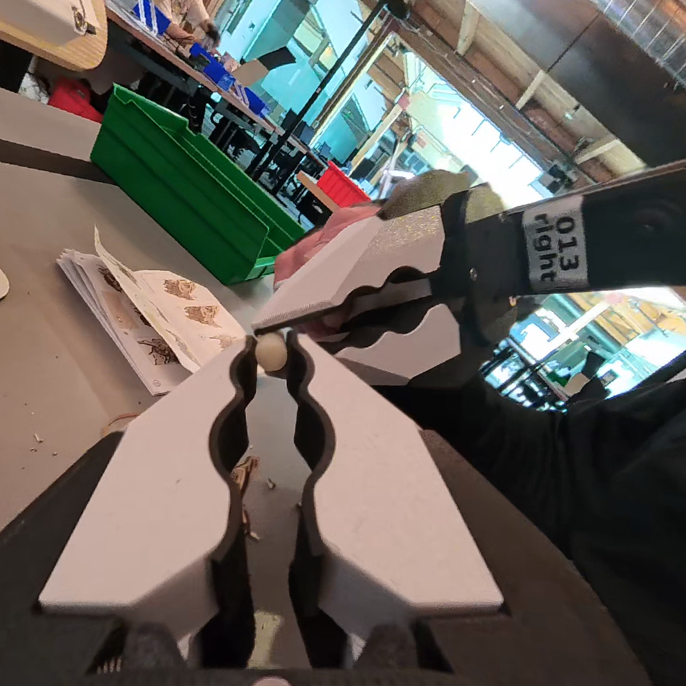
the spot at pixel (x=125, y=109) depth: 23.5 inches
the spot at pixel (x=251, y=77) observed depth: 142.0 inches
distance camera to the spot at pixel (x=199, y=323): 18.5 inches
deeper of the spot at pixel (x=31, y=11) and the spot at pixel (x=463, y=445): the spot at pixel (x=463, y=445)
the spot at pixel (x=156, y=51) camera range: 91.4 inches
